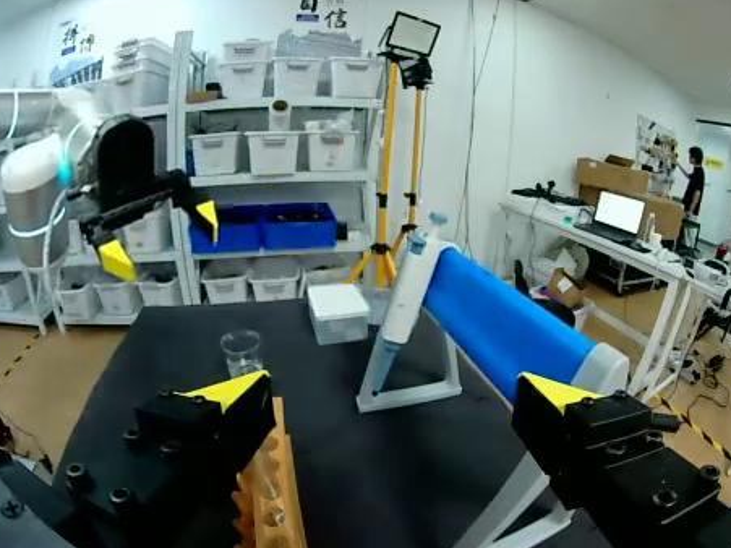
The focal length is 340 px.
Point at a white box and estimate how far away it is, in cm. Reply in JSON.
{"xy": [341, 308], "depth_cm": 64.0}
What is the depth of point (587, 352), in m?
0.172
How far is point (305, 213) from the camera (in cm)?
219.0
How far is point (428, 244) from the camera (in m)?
0.339
